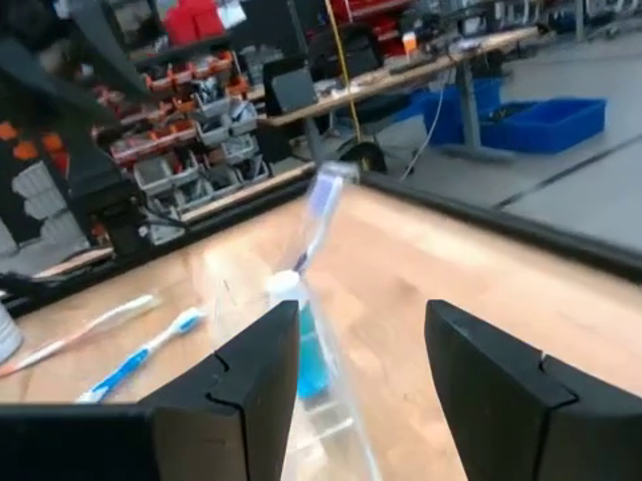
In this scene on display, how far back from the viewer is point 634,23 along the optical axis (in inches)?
206.59

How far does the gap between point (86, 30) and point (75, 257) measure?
57.7 centimetres

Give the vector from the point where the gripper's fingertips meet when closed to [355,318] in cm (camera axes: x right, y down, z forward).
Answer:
(2.0, 5.1, 28.0)

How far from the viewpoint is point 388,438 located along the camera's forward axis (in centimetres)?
26.7

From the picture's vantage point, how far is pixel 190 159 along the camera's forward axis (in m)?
2.174

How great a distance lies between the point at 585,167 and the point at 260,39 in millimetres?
3387

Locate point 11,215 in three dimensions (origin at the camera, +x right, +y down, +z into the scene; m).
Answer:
(-2.740, -0.219, 3.793)

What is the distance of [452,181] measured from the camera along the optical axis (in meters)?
2.787

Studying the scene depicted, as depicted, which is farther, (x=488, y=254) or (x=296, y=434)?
(x=488, y=254)

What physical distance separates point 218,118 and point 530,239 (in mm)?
1950

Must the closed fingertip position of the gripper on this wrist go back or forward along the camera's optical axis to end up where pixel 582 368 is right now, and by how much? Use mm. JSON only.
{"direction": "forward", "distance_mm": 163}

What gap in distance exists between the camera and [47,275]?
68.7cm

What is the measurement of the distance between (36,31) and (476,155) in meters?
3.062

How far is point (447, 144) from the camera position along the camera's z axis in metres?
3.276

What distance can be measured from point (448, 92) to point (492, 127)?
0.403m

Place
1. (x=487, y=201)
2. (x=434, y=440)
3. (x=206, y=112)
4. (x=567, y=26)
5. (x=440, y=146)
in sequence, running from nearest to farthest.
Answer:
(x=434, y=440) → (x=206, y=112) → (x=487, y=201) → (x=440, y=146) → (x=567, y=26)

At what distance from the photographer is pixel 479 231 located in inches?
18.23

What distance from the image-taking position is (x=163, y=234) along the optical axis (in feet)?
2.245

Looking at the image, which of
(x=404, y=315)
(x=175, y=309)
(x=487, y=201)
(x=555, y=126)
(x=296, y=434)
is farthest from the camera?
(x=555, y=126)

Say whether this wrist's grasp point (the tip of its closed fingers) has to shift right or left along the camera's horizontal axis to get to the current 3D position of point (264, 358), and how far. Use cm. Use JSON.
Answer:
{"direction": "left", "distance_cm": 2.0}

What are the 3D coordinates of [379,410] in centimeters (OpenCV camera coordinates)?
(3.9, 11.4, 28.9)

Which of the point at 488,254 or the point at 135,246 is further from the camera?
the point at 135,246

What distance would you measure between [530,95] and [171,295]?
4300 mm

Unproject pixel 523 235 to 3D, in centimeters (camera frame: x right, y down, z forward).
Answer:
(19.6, -0.5, 41.7)

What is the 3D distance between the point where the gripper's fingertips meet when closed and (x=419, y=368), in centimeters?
22.6

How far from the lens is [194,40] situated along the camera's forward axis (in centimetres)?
203.5

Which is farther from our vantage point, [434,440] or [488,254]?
[488,254]
